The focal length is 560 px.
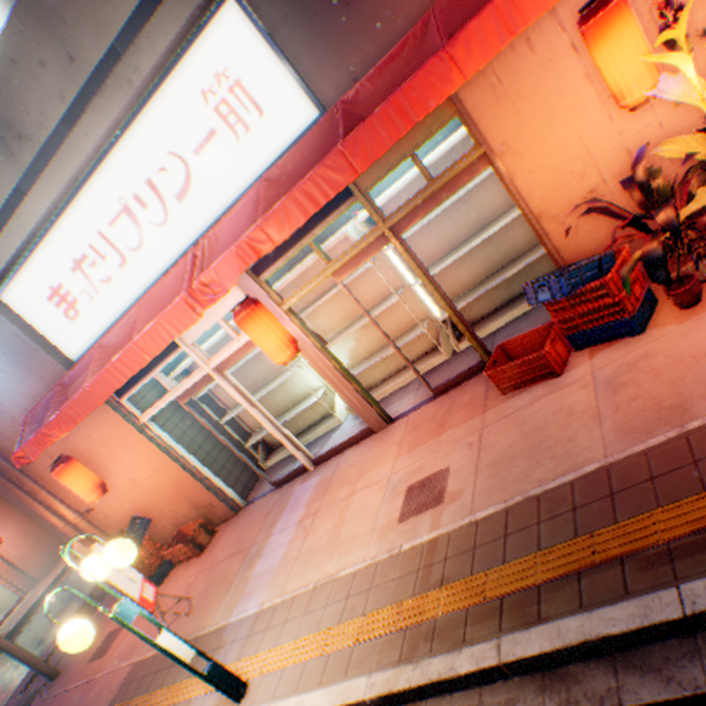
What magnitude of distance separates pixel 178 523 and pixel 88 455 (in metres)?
2.11

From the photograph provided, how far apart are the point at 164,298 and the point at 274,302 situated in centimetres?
145

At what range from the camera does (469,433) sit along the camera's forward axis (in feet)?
22.4

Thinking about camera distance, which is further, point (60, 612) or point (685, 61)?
point (60, 612)

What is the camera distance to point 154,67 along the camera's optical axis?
23.4ft

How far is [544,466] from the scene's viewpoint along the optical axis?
17.1ft

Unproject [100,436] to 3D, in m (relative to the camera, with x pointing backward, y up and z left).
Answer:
(-10.58, -1.59, 4.50)

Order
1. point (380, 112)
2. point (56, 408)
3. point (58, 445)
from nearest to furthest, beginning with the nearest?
1. point (380, 112)
2. point (56, 408)
3. point (58, 445)

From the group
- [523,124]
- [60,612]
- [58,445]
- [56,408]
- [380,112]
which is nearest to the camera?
[380,112]

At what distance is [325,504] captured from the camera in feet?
27.0

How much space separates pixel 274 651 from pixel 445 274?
6.14m

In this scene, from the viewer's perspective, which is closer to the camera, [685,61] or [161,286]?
[685,61]

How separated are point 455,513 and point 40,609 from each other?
57.7 ft

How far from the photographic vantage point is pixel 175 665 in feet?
24.8

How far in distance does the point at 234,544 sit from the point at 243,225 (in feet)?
17.8

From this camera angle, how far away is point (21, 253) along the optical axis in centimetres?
922

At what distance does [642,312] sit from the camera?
594 cm

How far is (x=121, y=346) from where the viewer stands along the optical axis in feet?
28.6

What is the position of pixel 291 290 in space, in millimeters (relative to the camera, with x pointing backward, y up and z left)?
(-10213, 1032, 1006)

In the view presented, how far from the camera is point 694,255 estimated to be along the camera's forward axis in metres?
5.04

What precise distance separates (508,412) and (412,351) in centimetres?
373

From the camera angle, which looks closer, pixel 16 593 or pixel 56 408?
pixel 56 408

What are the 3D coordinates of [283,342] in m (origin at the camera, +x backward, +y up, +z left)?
(-7.67, 0.09, 0.88)
